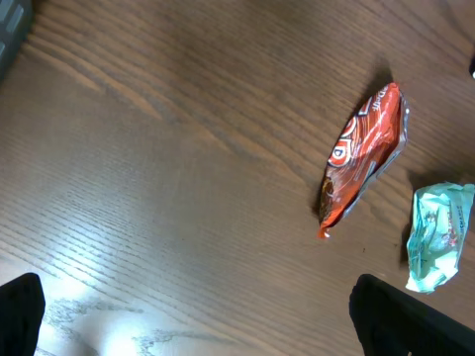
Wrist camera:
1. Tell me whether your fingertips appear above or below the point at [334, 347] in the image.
In the image, the fingertips are above the point at [334, 347].
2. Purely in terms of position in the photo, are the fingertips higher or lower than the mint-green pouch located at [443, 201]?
The fingertips are lower in the photo.
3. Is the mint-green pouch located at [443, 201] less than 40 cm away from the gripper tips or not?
yes
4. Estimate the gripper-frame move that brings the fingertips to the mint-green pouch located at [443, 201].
Shift 24.3 cm right, 8.5 cm down and 20.0 cm forward.
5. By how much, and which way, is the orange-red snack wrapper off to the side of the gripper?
From here, 17.1 cm right.
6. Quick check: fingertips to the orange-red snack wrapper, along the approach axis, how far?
22.7 cm.
